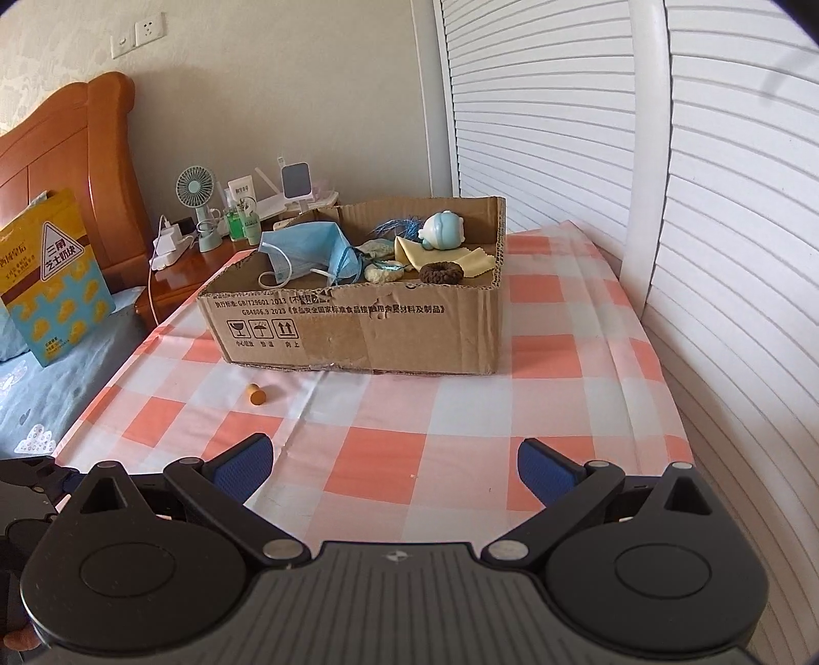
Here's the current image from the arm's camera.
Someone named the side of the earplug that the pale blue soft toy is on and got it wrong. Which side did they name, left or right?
left
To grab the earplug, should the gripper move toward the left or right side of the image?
left
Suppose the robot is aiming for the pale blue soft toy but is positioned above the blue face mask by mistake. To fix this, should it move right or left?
right
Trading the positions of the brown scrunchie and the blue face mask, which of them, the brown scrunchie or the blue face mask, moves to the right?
the blue face mask
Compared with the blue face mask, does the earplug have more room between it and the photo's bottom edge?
no
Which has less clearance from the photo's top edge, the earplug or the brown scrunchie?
the brown scrunchie
